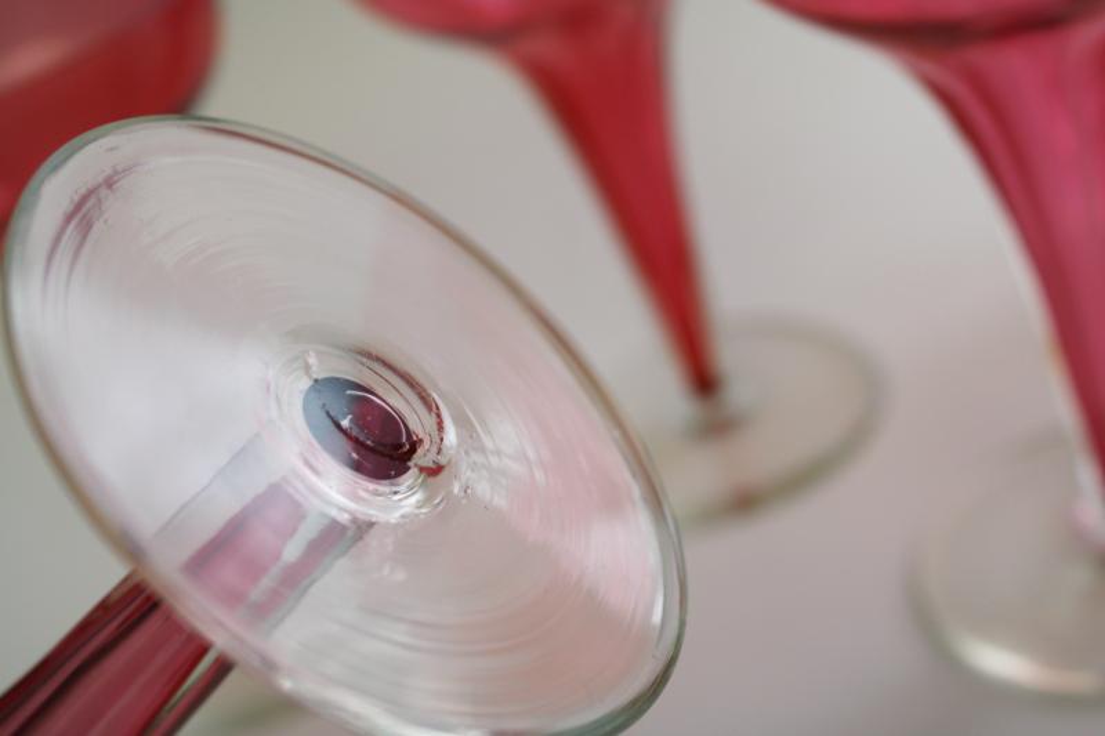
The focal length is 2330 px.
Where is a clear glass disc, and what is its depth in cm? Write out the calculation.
Location: (754, 416)
Edges: (652, 454), (876, 374)
Size in pixels = √((876 − 652)² + (454 − 374)²) = 238 px
Actual size ≈ 5.5 cm
Depth = focal length × actual size / size in pixels = 2330 × 5.5 / 238 = 53.8 cm
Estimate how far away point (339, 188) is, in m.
0.39
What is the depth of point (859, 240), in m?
0.57
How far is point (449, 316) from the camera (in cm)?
39.9
